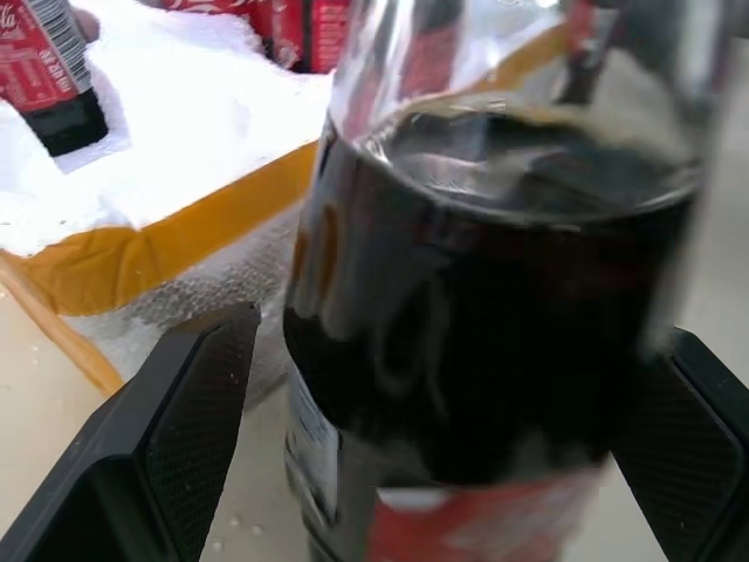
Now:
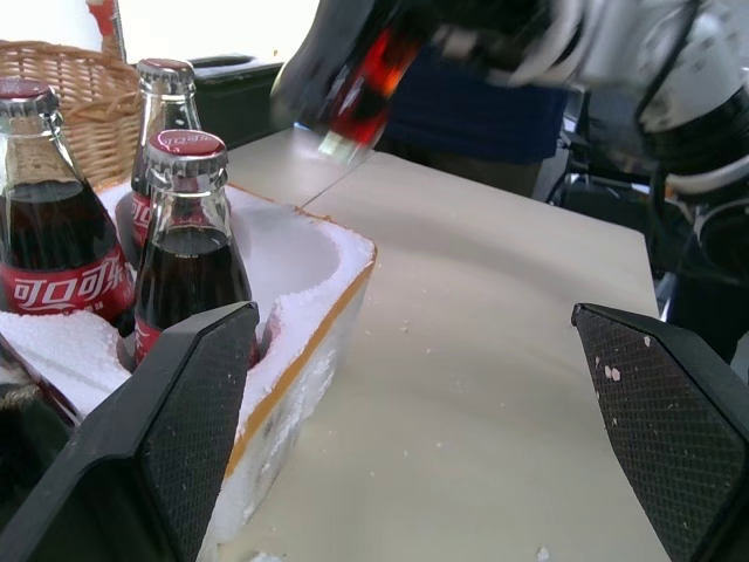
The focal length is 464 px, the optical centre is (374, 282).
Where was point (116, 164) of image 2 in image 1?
out of view
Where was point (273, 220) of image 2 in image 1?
out of view
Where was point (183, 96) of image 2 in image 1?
out of view
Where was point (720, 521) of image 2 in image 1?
on the gripper
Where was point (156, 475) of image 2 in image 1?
on the gripper
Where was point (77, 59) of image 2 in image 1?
out of view
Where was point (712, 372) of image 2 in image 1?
on the gripper
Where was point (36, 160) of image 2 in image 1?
out of view
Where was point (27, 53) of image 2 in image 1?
out of view
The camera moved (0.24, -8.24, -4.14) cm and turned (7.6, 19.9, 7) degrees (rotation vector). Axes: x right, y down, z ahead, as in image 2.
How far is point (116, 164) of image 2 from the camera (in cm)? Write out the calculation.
Match in image 1: out of view, so can't triangulate
Estimated depth ≈ 42.1 cm
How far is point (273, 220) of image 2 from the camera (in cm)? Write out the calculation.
Match in image 1: out of view, so can't triangulate
Estimated depth ≈ 29.1 cm
